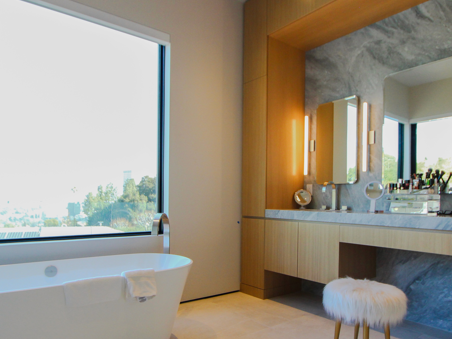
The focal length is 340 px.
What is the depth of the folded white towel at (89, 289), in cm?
187.4
